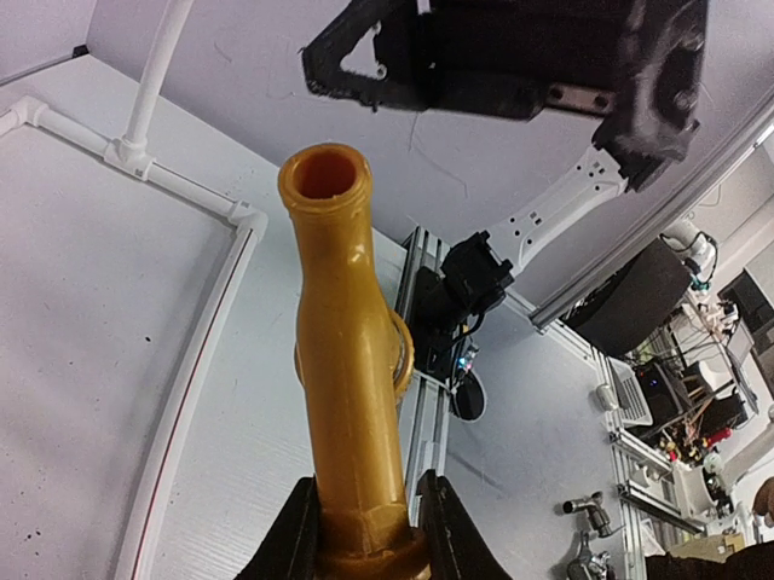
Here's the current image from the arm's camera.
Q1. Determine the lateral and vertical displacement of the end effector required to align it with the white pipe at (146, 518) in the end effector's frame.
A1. 18.2 centimetres left, then 19.1 centimetres down

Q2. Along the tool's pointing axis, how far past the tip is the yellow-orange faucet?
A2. 0.7 centimetres

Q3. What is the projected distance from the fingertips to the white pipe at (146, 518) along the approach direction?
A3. 8.6 centimetres

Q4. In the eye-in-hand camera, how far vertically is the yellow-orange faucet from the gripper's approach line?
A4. 4.0 centimetres up

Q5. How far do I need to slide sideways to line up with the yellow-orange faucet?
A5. 0.5 centimetres left

